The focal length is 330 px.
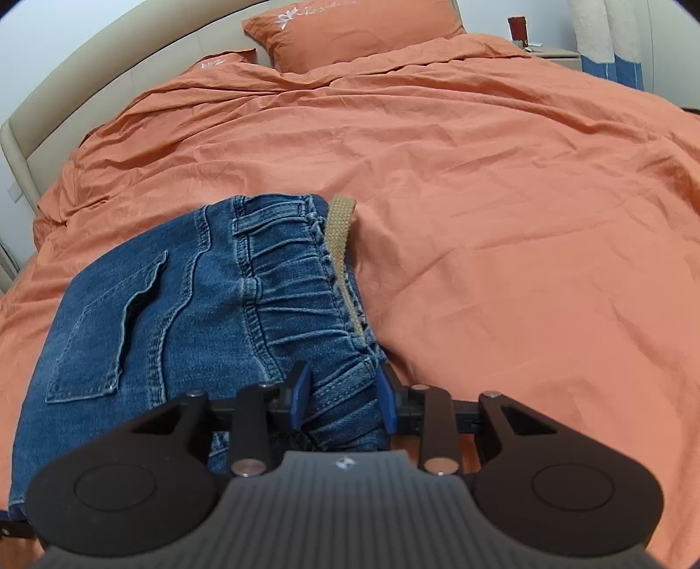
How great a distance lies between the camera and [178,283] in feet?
0.663

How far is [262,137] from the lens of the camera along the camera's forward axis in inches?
17.93

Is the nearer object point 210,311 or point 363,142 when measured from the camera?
point 210,311

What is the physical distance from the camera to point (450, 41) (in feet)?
2.086

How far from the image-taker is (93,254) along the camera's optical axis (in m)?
0.398

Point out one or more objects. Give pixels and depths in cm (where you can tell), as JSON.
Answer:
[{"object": "beige headboard", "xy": [26, 145]}, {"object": "curtain", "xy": [613, 39]}, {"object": "jeans", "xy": [153, 328], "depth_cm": 18.2}, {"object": "tan webbing belt", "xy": [339, 236], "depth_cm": 20.2}, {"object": "nightstand", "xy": [551, 52], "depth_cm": 84.1}]

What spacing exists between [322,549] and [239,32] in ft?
3.962

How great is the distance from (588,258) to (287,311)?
0.598 ft

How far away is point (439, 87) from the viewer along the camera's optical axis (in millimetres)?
417

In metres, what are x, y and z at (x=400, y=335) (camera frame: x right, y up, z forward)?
(0.027, -0.021, 0.165)

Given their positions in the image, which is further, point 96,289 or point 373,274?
point 96,289

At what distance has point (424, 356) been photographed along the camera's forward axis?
0.503ft

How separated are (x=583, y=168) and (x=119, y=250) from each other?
444mm

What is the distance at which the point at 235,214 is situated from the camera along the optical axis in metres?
0.219

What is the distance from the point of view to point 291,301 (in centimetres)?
16.8

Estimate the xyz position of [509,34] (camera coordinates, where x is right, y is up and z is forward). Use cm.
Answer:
(70.1, 111.9, 94.9)

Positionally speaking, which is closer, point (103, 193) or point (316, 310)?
point (316, 310)

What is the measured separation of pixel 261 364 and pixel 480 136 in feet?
0.963
